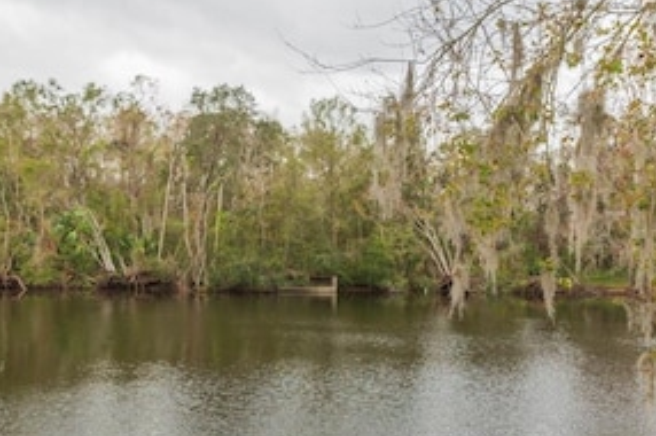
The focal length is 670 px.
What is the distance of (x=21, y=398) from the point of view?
13376 mm

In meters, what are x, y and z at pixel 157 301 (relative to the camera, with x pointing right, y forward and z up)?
(-9.35, 35.20, -4.59)

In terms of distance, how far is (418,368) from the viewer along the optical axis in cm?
1883

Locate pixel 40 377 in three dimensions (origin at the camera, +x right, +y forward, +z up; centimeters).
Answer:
(-701, 1536, -388)

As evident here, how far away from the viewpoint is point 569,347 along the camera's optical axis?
22.6m

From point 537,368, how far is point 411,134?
626 inches

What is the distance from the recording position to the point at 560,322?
2962cm

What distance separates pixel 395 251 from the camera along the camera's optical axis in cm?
4219

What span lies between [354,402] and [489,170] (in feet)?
36.1

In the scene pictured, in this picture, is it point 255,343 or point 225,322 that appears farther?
point 225,322

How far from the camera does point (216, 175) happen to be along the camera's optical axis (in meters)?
41.8

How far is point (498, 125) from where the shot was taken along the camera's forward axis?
4711 millimetres

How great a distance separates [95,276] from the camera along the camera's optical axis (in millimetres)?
38110

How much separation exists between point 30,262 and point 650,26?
36.9 metres

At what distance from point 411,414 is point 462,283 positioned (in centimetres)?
574

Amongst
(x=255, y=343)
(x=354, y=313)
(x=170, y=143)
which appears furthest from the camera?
(x=170, y=143)

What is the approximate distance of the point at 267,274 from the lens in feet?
135

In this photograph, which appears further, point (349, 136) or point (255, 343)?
point (349, 136)

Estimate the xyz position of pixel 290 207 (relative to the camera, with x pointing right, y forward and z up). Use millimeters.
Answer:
(-2542, 42419, 572)

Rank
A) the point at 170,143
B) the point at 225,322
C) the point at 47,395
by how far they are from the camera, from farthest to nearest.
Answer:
the point at 170,143 > the point at 225,322 > the point at 47,395

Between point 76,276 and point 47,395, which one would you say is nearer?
point 47,395

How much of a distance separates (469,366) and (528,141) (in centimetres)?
1549

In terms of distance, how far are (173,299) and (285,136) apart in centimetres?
1367
